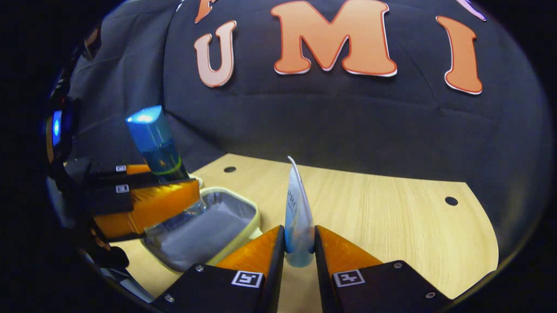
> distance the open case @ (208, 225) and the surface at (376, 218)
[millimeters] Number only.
460
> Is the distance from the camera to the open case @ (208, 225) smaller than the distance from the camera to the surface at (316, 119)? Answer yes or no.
Yes
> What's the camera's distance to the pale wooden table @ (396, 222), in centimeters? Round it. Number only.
35
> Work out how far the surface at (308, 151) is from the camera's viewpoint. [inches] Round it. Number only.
25
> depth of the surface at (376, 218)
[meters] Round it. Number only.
0.39
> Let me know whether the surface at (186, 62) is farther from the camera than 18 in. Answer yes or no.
Yes
